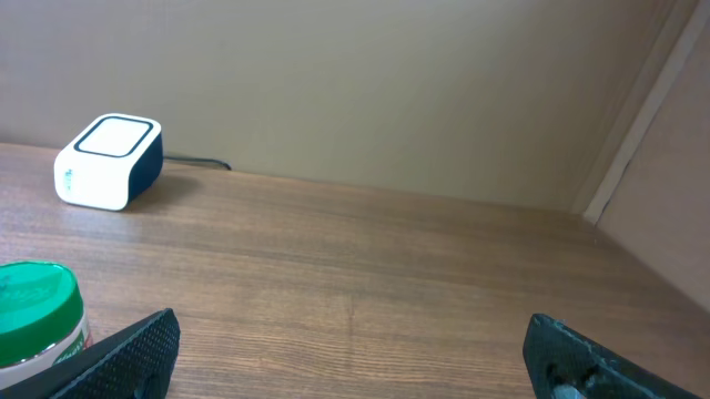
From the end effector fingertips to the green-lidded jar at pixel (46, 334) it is 21.0 cm.
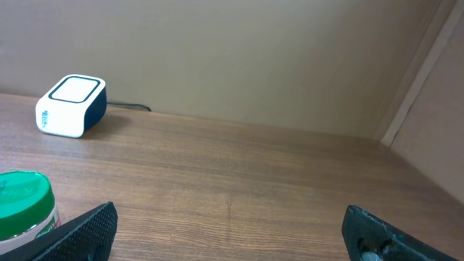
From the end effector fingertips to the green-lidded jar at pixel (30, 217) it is 21.0 cm.
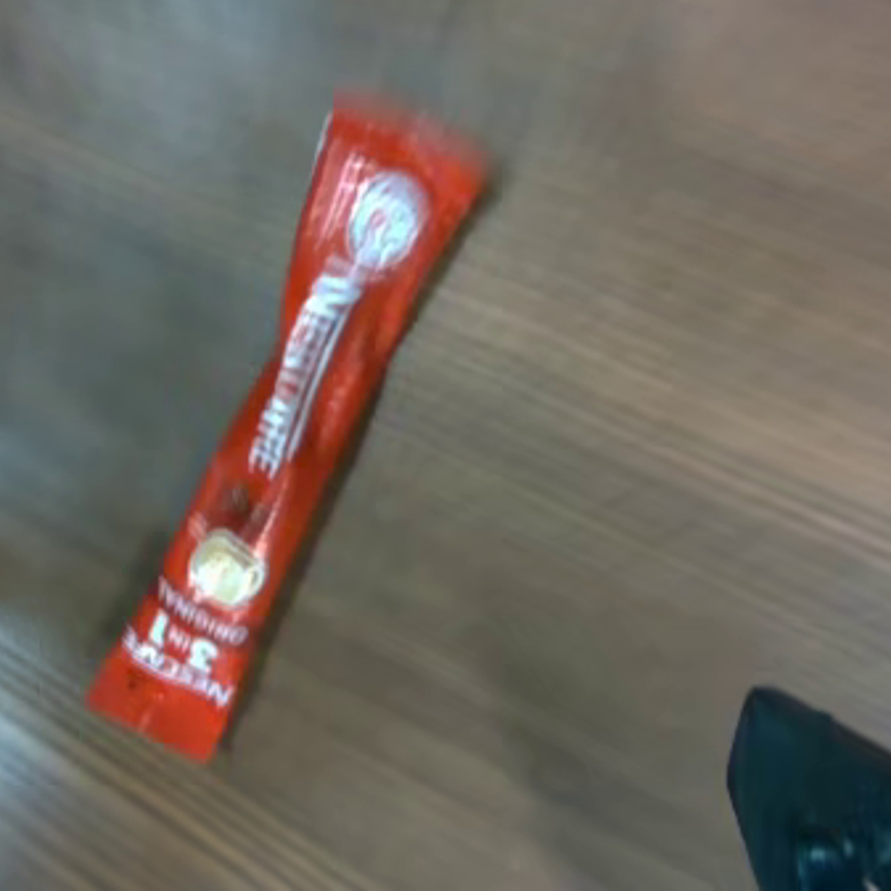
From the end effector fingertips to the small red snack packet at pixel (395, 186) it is 11.1 cm.
